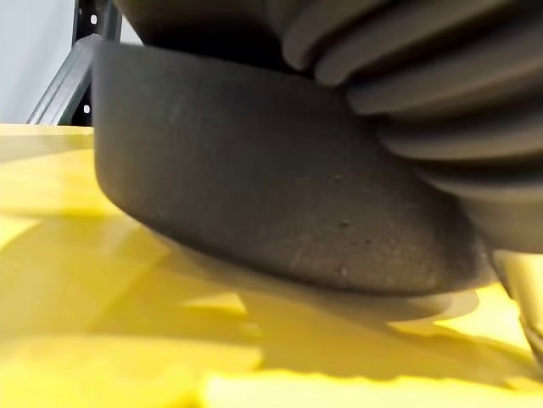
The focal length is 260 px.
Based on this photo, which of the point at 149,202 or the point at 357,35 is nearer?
the point at 357,35

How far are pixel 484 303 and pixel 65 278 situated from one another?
170mm

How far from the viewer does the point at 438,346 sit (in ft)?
0.300

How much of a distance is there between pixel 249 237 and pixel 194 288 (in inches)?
1.16

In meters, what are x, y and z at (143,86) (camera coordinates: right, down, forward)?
(-0.057, -0.057, 0.114)

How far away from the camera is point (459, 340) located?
0.312 ft

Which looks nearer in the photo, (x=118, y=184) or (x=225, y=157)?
(x=225, y=157)

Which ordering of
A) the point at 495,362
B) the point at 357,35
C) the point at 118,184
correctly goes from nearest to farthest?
the point at 357,35 < the point at 495,362 < the point at 118,184

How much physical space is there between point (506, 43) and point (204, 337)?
0.329 feet

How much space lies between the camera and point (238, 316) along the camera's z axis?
3.61 inches

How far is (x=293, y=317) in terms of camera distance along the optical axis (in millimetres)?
94

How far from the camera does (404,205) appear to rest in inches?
3.34

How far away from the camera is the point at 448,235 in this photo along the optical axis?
0.091 meters

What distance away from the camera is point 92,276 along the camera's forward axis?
99 millimetres

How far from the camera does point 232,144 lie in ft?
0.300

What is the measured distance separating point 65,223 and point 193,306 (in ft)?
0.282

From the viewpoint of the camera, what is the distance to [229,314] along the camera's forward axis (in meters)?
0.092

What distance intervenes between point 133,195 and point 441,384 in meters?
0.139

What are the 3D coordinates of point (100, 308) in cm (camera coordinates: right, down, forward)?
(-5.8, 2.9, 8.7)

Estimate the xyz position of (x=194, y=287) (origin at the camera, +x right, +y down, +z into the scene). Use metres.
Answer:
(-0.032, 0.026, 0.102)

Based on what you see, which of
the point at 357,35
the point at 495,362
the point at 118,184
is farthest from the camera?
the point at 118,184

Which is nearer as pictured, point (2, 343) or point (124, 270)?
point (2, 343)

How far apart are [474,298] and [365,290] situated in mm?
61
